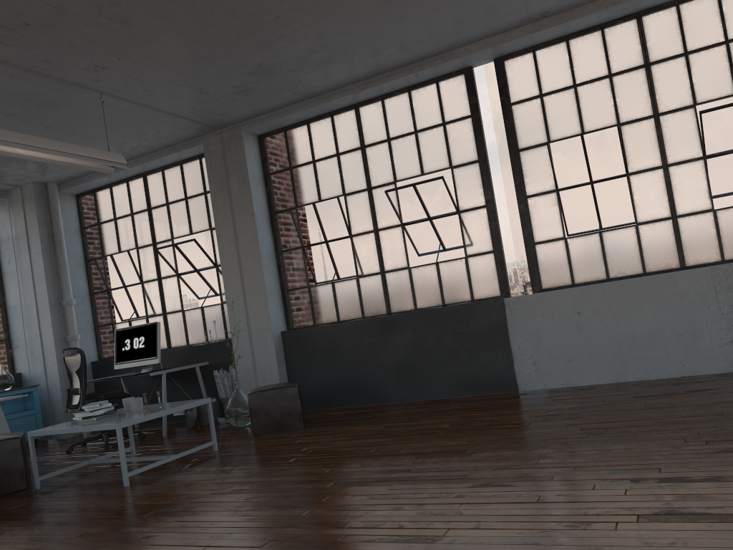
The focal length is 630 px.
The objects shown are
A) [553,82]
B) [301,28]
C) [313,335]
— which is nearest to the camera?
[301,28]

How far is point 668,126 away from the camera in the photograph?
548cm

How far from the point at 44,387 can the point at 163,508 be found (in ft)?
17.3

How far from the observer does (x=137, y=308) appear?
840 cm

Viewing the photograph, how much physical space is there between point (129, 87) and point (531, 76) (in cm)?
368

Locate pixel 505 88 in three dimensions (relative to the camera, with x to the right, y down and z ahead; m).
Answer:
(1.33, -1.94, 6.04)

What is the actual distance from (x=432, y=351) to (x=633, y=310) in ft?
6.23

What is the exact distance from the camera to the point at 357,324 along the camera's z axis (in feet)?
21.9

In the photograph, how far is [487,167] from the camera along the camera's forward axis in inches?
242

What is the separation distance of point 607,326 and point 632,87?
2112 mm

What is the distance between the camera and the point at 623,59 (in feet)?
18.4

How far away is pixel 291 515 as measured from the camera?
314 centimetres

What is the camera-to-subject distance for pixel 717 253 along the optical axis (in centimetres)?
535

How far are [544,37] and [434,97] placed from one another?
3.86 feet

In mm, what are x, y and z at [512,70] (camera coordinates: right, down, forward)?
(1394, -2114, 6042)

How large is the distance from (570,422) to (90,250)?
22.4 feet

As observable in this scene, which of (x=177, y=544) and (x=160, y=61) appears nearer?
(x=177, y=544)

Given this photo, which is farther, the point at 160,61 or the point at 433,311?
the point at 433,311

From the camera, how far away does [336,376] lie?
22.3ft

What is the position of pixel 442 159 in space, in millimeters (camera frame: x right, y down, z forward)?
(759, -1339, 6376)

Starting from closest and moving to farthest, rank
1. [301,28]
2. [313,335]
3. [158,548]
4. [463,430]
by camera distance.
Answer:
[158,548]
[463,430]
[301,28]
[313,335]

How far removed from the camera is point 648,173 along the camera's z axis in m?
5.56

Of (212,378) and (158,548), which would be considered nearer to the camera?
(158,548)
